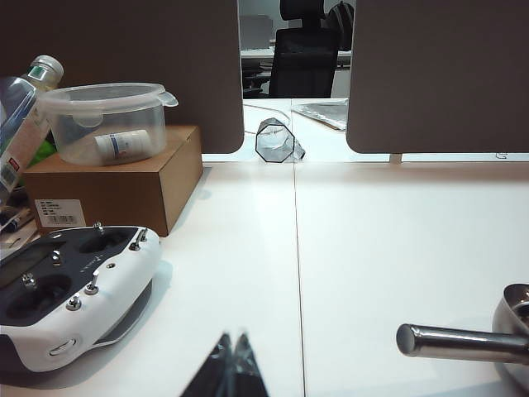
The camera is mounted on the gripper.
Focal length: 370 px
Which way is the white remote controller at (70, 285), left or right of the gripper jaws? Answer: The answer is left.
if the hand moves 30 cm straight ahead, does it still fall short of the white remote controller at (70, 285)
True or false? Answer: False.
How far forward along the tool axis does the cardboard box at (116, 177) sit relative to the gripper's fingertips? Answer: About 35.6 cm, forward only.
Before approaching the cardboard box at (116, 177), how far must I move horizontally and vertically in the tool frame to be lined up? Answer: The sideways and vertical offset from the gripper's axis to the cardboard box at (116, 177) is 18.6 cm to the left and 12.3 cm down.
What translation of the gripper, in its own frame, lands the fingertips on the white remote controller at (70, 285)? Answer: You'd move 16.3 cm to the left, 14.0 cm down and 17.8 cm forward.
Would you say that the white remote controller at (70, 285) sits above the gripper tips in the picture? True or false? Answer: True.
